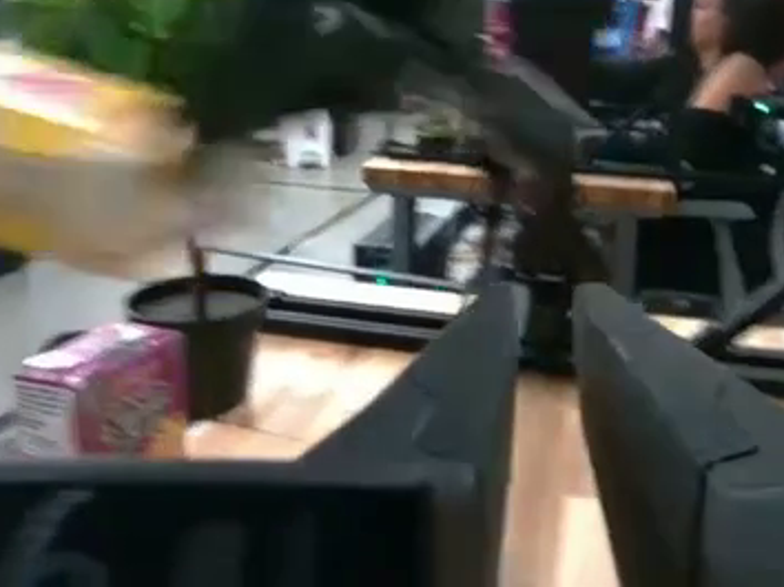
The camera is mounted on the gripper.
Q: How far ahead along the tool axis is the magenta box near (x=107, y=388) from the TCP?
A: 19.8 centimeters
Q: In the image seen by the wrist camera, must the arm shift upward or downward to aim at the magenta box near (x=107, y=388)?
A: Down
